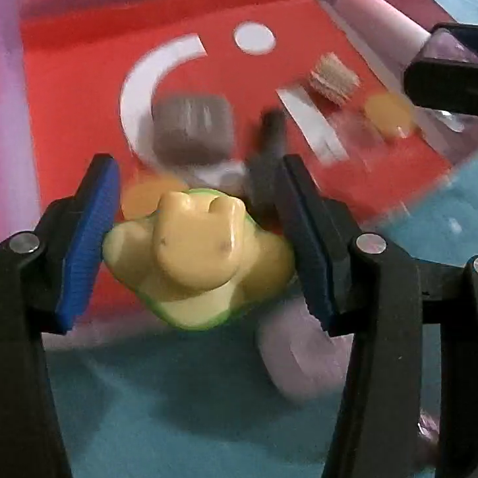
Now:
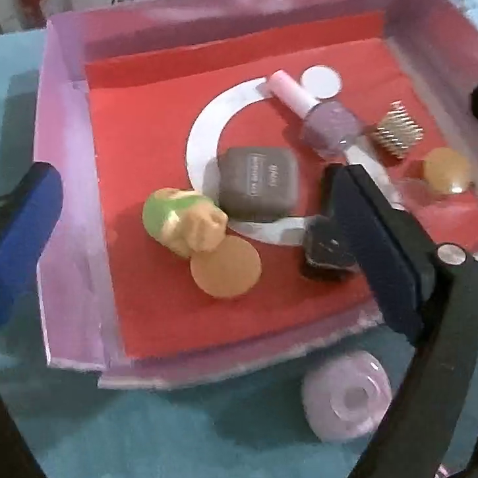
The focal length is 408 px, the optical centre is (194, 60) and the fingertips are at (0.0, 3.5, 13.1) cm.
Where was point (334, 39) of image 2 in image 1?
out of view
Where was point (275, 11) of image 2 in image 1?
out of view
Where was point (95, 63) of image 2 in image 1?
[29, 24]
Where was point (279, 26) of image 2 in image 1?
out of view
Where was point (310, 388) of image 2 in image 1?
[266, 333]
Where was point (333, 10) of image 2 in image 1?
out of view
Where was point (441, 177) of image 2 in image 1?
[383, 119]
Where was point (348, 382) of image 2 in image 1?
[307, 328]
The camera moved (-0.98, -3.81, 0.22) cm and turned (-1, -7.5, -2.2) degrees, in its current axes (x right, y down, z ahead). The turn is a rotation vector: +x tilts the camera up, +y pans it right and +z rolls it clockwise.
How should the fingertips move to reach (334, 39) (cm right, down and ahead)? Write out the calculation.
Match in image 1: out of view, so can't triangulate
Depth ≈ 33.3 cm
Right of the camera ≈ 11.9 cm
Down from the camera ≈ -1.8 cm
Offset = (right, down, depth) − fingertips = (11.9, -1.8, 33.3) − (0.0, 3.5, 13.1) = (11.9, -5.3, 20.2) cm
Would the fingertips close on that exact spot? no
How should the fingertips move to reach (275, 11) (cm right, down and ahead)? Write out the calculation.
Match in image 1: out of view, so can't triangulate
Depth ≈ 31.3 cm
Right of the camera ≈ 6.4 cm
Down from the camera ≈ -3.8 cm
Offset = (right, down, depth) − fingertips = (6.4, -3.8, 31.3) − (0.0, 3.5, 13.1) = (6.4, -7.3, 18.2) cm
Would the fingertips close on that exact spot? no
